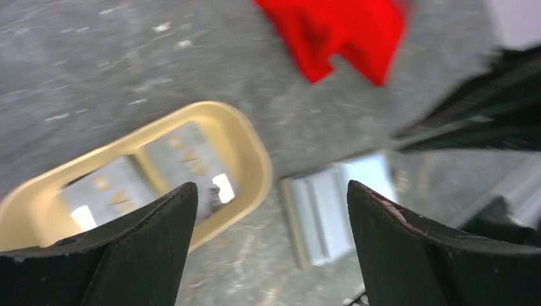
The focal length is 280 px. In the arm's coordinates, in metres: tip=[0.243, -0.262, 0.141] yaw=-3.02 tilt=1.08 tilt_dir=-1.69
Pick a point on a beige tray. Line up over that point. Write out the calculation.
Beige tray: pixel (38, 223)
Going straight down, the gripper lands at: (218, 191)
Offset right in the image ≈ -0.136 m
Offset up in the image ≈ -0.024 m
Image right, in the arm's axes = (cos(yaw), sin(yaw)) = (cos(-3.02), sin(-3.02)) = (-0.993, -0.121)
Image up, in the arm's axes = (-sin(yaw), cos(yaw)) = (0.121, -0.993)
Move = offset right × image right + offset up × image up = -0.136 × (-0.993, -0.121) + (-0.024) × (0.121, -0.993) = (0.132, 0.040) m
Goal = tip + move = (0.243, -0.262) + (0.132, 0.040) = (0.375, -0.222) m
Length of the move = √(0.132² + 0.040²) = 0.138 m
Lined up before moving (within 0.02 m)? 0.138 ≥ 0.02, so no
